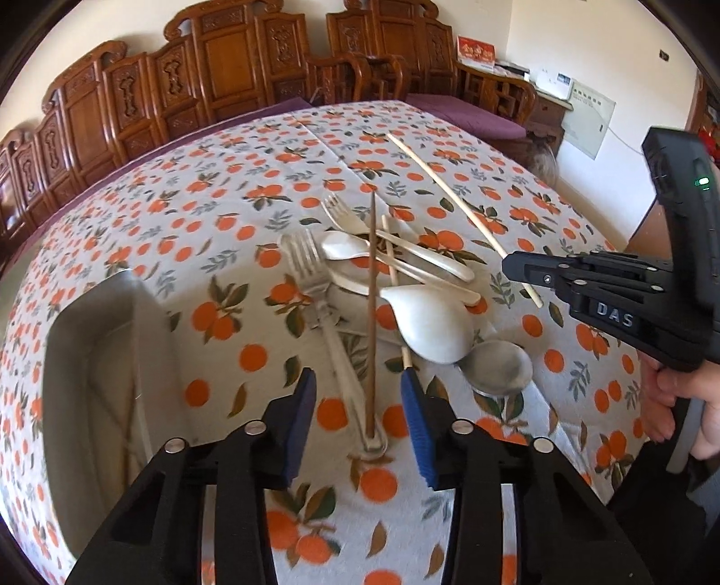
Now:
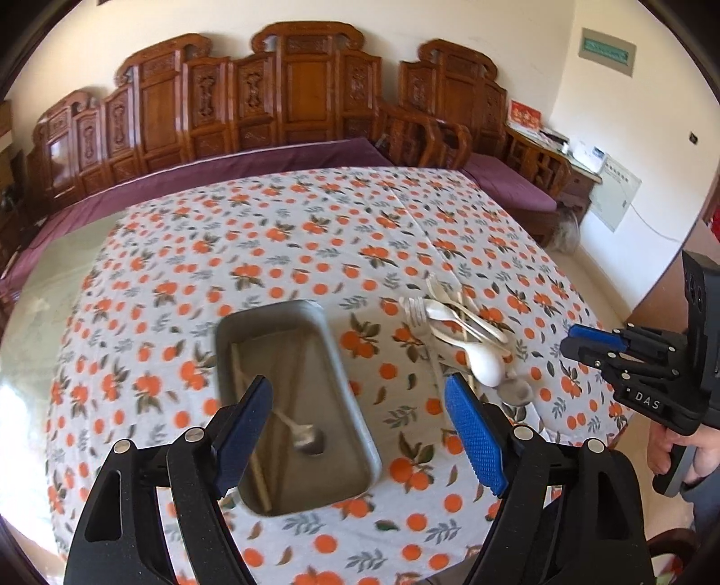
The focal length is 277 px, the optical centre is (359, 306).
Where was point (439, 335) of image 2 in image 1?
[345, 284]
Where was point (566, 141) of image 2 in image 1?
[526, 71]
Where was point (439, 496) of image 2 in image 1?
[354, 574]
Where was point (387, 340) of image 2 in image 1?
[257, 306]
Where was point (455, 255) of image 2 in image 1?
[381, 174]
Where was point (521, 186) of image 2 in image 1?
[482, 116]
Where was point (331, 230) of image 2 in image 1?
[217, 182]
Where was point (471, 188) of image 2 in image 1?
[412, 112]
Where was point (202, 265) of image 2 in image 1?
[86, 263]
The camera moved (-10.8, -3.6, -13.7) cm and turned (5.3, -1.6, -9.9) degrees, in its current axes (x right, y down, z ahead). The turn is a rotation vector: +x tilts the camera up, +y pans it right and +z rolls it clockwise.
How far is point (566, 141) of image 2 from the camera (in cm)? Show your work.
In image 1: (526, 71)
Lens distortion: too large to triangulate
Depth: about 122.4 cm
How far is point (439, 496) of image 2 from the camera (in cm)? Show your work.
In image 1: (354, 574)
Lens distortion: too large to triangulate
Depth: about 22.3 cm
